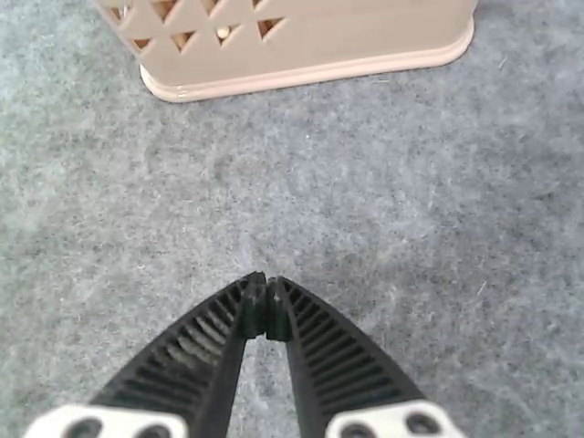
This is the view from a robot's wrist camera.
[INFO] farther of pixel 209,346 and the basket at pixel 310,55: The basket at pixel 310,55
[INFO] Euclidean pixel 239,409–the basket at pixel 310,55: 0.14 m
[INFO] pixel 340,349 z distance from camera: 0.09 m
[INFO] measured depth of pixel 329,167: 0.17 m
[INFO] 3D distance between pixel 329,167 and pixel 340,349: 0.09 m
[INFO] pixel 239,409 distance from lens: 0.15 m
